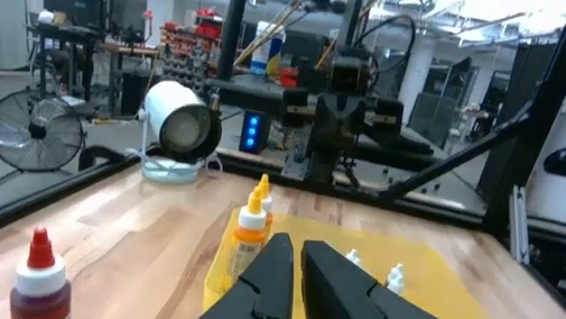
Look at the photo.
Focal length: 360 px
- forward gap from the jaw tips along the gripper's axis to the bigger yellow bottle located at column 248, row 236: 22.9 centimeters
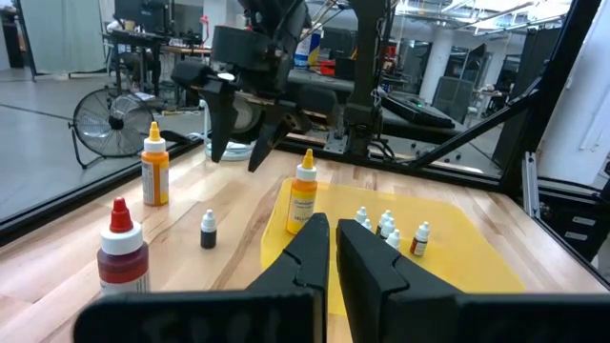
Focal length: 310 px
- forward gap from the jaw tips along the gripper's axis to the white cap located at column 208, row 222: 24.4 centimeters
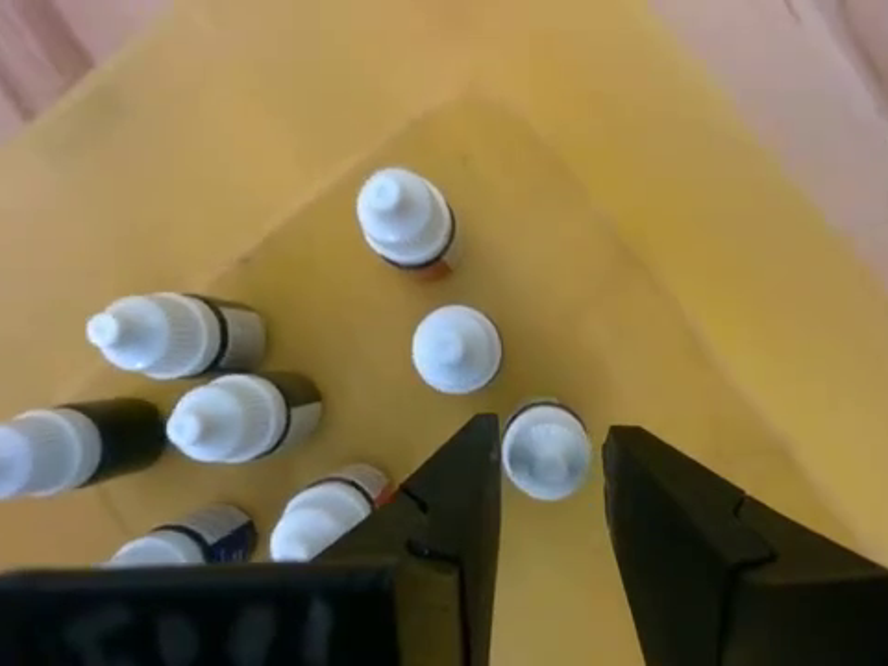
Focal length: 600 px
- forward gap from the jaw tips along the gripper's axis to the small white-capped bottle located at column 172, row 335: 1.1 centimeters
